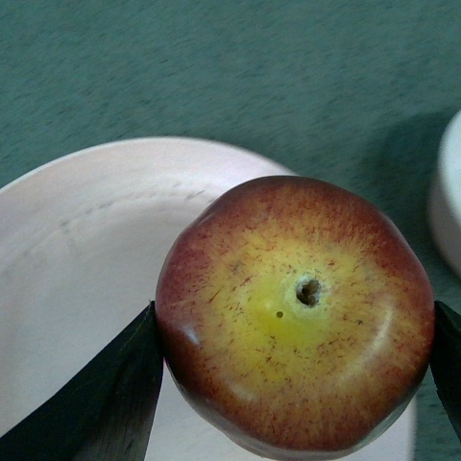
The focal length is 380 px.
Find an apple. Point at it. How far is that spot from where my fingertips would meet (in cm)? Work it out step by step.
Where the fingertips would meet: pixel (290, 317), depth ≈ 10.2 cm
Apple: pixel (294, 307), depth ≈ 8.3 cm
Forward = object depth − fingertip depth = 8.3 − 10.2 = -1.9 cm
Right of the fingertips ≈ -0.1 cm
Down from the fingertips ≈ -0.6 cm
Straight-line distance = √(forward² + right² + down²) = √((-1.9)² + (-0.1)² + (-0.6)²) = 2.0 cm
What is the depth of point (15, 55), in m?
0.28
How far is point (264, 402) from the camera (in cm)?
7.8
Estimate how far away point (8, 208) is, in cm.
19.2
